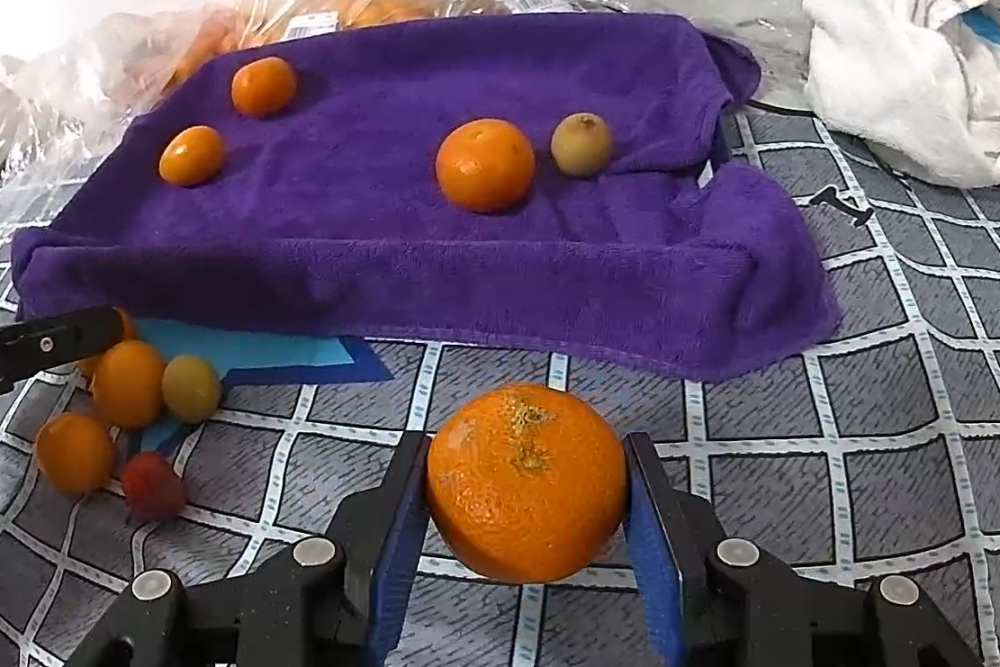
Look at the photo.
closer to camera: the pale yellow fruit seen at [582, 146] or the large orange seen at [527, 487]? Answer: The large orange.
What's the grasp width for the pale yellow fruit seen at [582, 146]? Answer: ~1.0 inches.
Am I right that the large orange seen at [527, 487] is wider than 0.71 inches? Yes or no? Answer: Yes.
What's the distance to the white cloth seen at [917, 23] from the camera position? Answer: ~7.8 inches.
